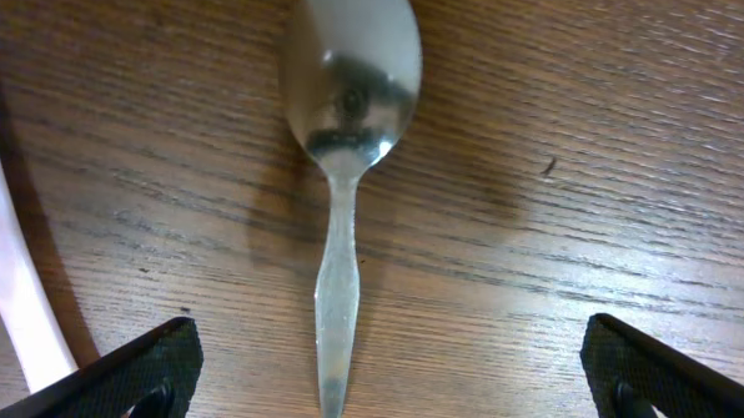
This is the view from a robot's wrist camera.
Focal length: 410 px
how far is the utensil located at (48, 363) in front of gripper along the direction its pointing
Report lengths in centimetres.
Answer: 1.2 cm
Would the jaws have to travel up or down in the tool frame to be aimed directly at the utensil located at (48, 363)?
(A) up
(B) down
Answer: (B)
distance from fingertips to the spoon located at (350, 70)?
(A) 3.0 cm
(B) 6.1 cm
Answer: (B)
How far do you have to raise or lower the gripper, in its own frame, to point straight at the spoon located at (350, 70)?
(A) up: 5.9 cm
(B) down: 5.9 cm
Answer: (A)
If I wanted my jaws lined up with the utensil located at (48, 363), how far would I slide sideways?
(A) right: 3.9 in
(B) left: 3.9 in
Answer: (B)
